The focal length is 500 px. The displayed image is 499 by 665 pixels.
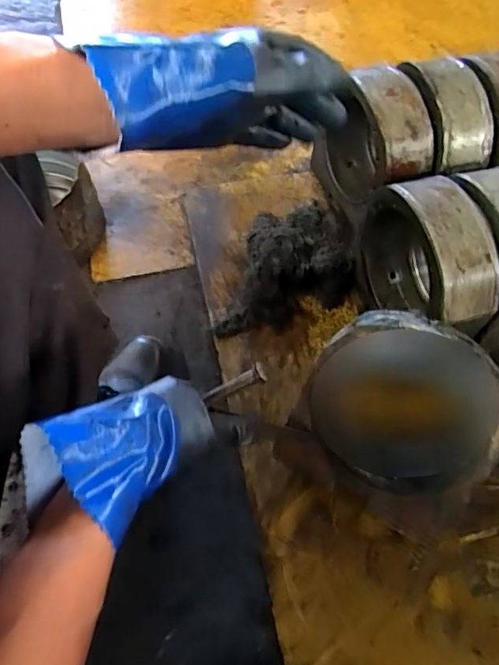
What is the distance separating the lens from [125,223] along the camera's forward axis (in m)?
0.923

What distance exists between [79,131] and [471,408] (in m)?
0.465

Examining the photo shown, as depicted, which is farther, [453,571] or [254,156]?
[254,156]

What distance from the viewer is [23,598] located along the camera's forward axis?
288mm

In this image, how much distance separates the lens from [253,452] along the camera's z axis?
2.385 ft

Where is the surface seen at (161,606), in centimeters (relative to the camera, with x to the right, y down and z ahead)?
(-11.0, 33.8, 62.4)

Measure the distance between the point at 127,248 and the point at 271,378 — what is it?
35.6 centimetres

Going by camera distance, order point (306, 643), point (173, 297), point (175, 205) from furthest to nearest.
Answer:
point (175, 205) > point (173, 297) > point (306, 643)

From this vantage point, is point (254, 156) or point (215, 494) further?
point (254, 156)

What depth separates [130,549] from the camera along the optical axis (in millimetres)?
636

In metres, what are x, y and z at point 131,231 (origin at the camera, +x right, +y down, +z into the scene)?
(-0.215, -0.185, 0.912)

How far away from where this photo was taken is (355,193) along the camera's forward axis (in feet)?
3.064

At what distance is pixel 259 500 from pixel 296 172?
0.633m

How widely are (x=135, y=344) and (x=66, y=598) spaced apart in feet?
1.533

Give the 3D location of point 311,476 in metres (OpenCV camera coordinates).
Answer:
(0.079, 0.183, 0.644)

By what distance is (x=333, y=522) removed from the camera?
0.685m

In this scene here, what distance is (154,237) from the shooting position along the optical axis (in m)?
0.904

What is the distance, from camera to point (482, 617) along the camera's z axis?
638 mm

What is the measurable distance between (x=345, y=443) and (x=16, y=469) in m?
0.462

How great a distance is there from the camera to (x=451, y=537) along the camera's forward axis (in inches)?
26.80

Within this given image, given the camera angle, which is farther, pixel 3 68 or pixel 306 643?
pixel 306 643

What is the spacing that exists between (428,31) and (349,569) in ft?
4.078

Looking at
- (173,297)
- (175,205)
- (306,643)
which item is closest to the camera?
(306,643)
